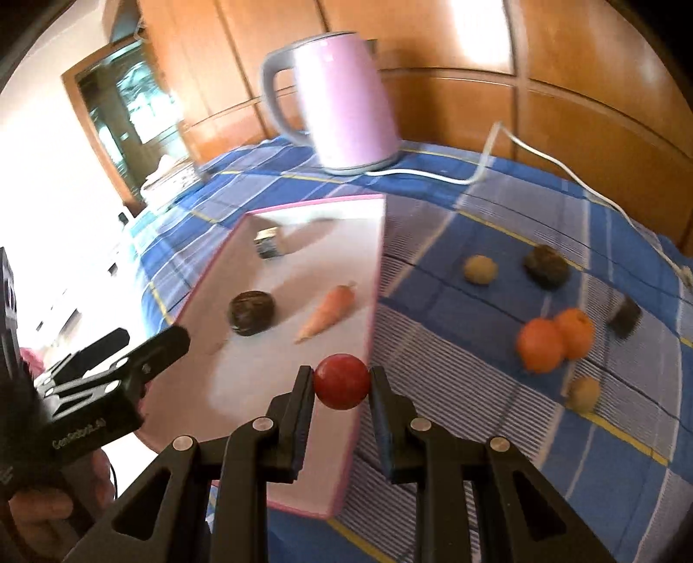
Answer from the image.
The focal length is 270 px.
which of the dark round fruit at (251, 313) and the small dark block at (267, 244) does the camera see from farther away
The small dark block

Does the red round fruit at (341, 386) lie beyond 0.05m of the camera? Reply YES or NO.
YES

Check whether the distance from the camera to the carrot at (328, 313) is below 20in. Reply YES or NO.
YES

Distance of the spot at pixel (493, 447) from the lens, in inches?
2.4in

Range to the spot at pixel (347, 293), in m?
0.209m

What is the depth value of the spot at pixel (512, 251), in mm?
230mm

